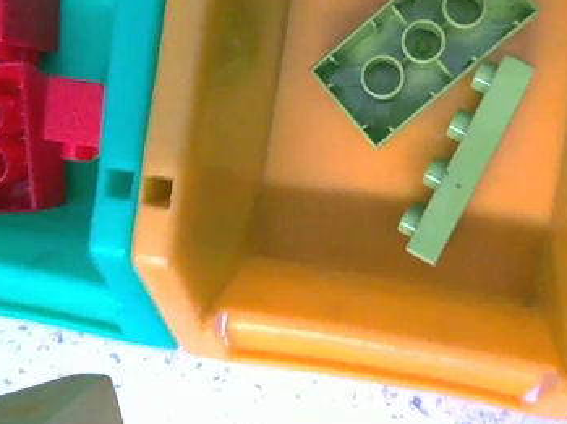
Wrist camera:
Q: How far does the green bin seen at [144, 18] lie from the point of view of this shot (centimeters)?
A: 14.1 centimeters.
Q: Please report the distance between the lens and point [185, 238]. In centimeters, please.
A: 15.1 centimeters.
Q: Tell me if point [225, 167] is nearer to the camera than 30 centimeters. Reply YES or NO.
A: YES.
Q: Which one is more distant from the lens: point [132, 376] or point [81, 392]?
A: Point [132, 376].
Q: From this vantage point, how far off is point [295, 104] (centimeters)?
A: 21.3 centimeters.
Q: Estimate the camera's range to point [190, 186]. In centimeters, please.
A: 14.9 centimeters.
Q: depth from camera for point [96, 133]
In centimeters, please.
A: 19.6 centimeters.
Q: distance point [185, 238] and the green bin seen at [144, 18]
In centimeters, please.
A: 5.0 centimeters.
